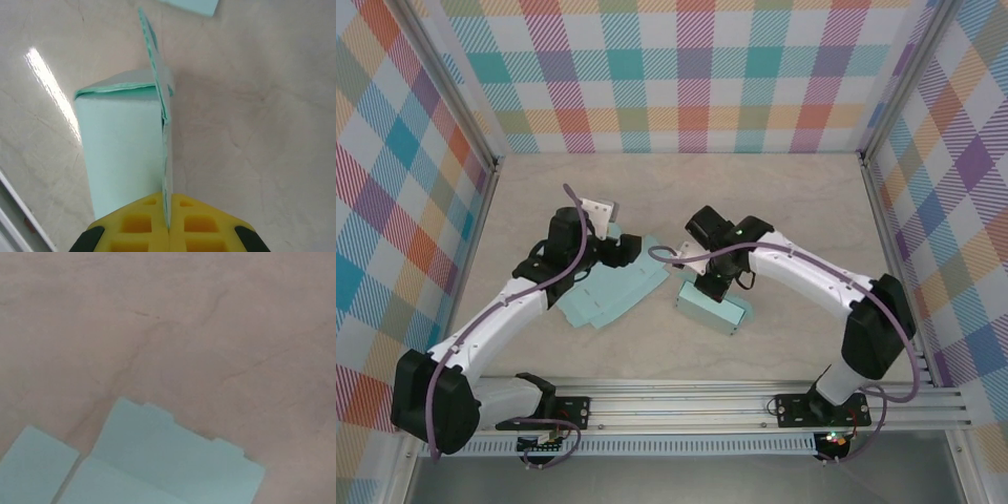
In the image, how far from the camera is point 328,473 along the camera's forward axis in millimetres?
315

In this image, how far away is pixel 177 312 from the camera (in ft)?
1.185

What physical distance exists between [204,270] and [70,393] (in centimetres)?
14.2

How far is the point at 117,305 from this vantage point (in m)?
0.356

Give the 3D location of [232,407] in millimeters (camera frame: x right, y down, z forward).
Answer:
(42, 19, 330)

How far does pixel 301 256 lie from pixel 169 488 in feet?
0.737

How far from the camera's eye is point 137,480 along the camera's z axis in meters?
0.297

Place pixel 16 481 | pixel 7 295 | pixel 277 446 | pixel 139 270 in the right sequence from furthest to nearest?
pixel 139 270
pixel 7 295
pixel 277 446
pixel 16 481

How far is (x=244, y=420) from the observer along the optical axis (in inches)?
12.83

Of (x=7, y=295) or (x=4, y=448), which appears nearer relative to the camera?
(x=4, y=448)

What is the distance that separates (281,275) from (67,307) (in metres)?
0.166

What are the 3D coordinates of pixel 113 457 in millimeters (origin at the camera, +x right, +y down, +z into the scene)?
(-31, 46, 301)

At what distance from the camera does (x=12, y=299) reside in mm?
347

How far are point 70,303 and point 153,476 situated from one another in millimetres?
134

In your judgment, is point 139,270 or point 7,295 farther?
point 139,270

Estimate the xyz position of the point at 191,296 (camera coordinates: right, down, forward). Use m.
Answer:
(0.017, -0.059, 0.370)

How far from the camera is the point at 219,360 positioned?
0.346 meters

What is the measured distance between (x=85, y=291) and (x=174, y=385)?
0.307 ft

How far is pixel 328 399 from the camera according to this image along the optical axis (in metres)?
0.343

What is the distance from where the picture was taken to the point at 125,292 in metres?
0.363

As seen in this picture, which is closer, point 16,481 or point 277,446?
point 16,481

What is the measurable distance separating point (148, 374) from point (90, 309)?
0.063 meters

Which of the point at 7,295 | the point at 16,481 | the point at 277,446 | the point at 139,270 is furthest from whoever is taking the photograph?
the point at 139,270
